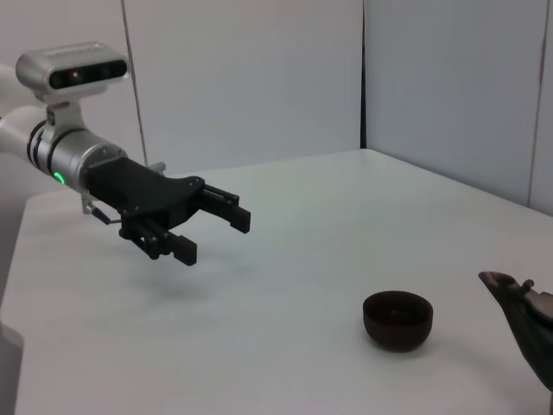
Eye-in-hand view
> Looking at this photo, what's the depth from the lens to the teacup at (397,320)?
41 cm from the camera.
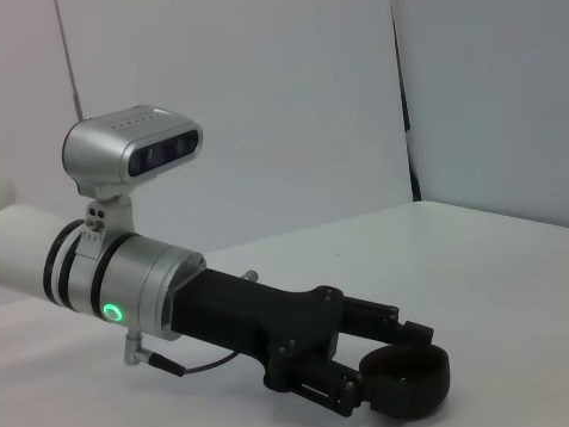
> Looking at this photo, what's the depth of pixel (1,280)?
47 cm from the camera.
